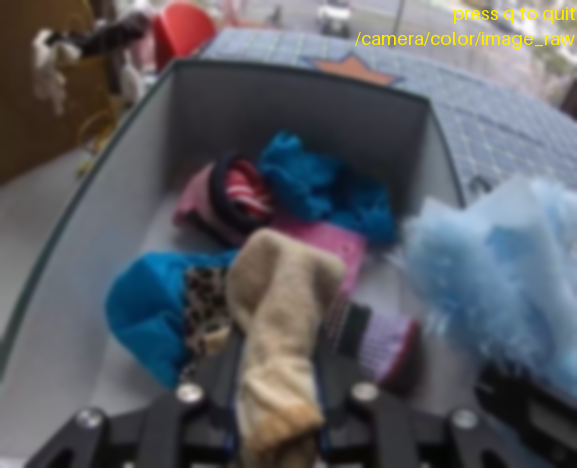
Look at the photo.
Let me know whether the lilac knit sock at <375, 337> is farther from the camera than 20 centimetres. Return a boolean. false
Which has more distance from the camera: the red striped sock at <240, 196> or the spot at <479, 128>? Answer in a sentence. The more distant is the spot at <479, 128>.
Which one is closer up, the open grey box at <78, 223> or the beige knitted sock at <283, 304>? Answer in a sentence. The beige knitted sock is in front.
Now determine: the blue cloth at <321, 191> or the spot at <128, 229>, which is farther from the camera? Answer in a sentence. The blue cloth at <321, 191> is the more distant one.
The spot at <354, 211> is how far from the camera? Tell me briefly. Somewhere near 25 centimetres.
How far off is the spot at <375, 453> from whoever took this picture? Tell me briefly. Estimated at 6 centimetres.
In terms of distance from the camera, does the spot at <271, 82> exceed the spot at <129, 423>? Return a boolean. true
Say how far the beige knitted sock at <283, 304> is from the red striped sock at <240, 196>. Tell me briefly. 14 centimetres
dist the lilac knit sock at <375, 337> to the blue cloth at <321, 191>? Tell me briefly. Close to 12 centimetres.
